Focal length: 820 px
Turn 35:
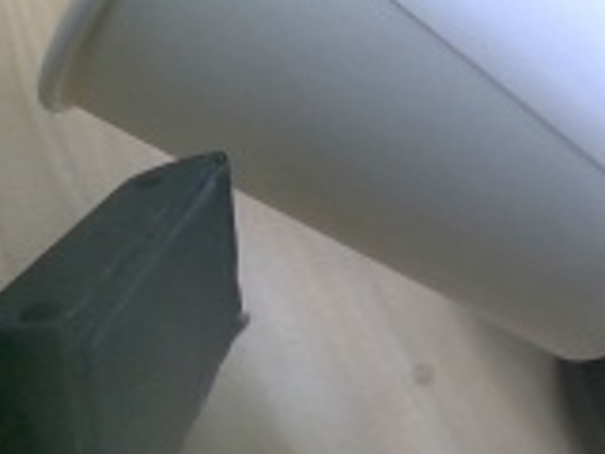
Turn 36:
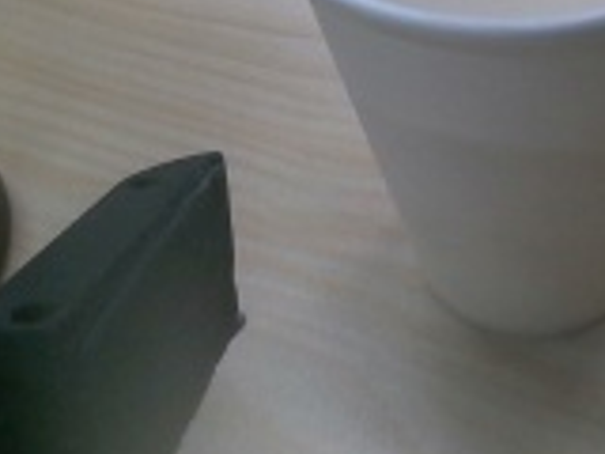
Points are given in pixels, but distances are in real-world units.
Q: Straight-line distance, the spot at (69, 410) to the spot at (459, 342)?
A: Somewhere around 10.5 centimeters.
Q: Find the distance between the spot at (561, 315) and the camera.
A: Roughly 15.2 centimeters.
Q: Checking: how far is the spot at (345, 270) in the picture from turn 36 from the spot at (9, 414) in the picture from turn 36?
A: 11.4 centimeters or so.
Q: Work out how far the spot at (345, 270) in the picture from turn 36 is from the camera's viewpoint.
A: It's 18.2 centimeters away.
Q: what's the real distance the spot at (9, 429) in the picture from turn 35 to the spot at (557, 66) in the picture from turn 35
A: Looks like 7.4 centimeters.
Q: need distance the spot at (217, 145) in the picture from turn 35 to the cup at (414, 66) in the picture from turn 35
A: Close to 2.7 centimeters.
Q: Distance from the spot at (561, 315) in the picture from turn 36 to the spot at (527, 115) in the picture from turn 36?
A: Estimated: 6.1 centimeters.
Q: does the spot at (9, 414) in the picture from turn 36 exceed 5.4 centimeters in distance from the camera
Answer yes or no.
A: yes
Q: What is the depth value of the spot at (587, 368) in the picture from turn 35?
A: Maybe 22.6 centimeters.
